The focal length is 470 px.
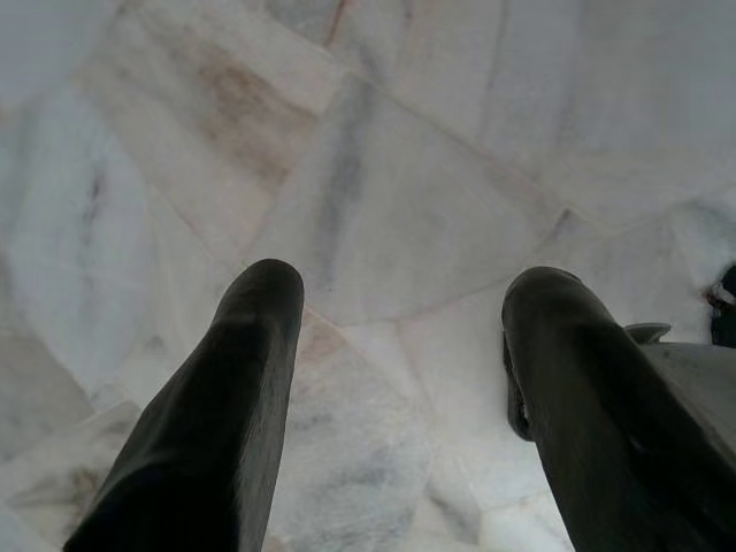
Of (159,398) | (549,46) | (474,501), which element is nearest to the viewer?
(159,398)

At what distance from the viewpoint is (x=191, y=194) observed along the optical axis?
674 mm

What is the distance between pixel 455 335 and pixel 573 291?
57.5 cm

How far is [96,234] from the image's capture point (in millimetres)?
703

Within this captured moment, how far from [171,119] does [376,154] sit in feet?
0.984

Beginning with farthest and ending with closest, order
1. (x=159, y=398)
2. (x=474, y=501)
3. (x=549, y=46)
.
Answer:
(x=474, y=501) → (x=549, y=46) → (x=159, y=398)

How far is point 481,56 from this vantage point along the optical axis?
23.79 inches

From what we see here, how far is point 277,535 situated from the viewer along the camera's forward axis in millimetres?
720

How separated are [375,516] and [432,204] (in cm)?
46.6

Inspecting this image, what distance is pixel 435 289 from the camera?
64.6 cm

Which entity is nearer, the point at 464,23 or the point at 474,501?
the point at 464,23

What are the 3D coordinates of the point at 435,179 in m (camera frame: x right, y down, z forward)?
(0.086, -0.129, 0.629)

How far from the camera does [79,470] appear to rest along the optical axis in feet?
2.549

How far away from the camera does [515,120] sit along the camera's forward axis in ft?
1.998

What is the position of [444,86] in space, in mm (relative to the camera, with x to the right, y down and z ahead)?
(97, -249, 614)

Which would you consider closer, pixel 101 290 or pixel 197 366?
pixel 197 366

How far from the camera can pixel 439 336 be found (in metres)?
0.652

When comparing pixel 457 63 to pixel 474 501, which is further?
pixel 474 501

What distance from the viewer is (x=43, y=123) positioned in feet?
2.342

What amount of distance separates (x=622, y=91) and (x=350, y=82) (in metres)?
0.350

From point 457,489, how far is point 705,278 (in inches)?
17.37

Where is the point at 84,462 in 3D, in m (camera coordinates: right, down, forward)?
(-0.473, 0.309, 0.772)

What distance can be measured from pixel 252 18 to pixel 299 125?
0.519 ft
